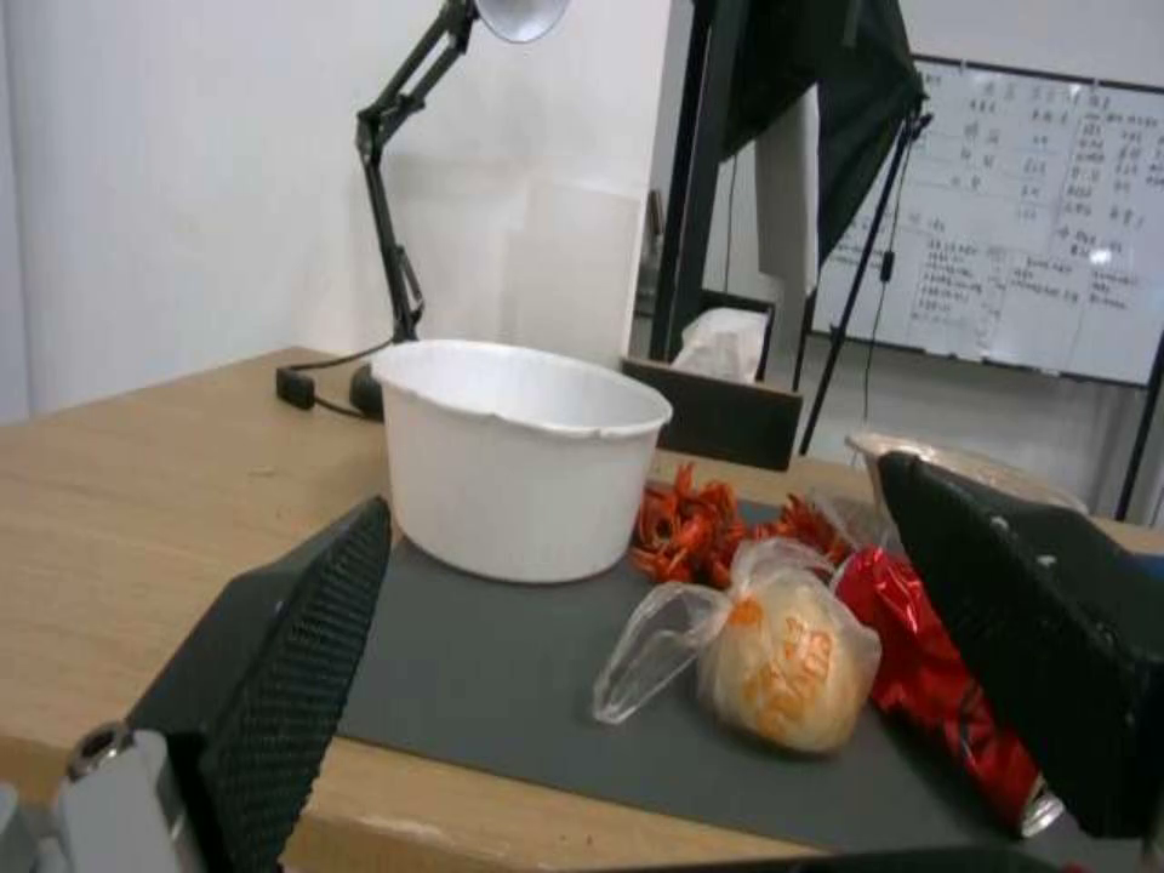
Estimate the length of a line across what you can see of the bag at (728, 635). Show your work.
Actual size ≈ 12.4 cm
Opposite edges: (629, 621), (880, 657)
Size in the image = √((880 - 629)² + (657 - 621)²) = 254 px
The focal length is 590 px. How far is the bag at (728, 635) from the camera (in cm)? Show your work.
Depth = focal length × actual size / size in the image = 590 × 12.4 / 254 = 28.8 cm
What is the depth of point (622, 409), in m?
0.509
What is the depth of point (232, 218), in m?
0.835
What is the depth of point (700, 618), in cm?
30.1
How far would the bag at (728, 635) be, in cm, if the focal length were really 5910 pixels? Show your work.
Depth = focal length × actual size / size in the image = 5910 × 12.4 / 254 = 288.5 cm
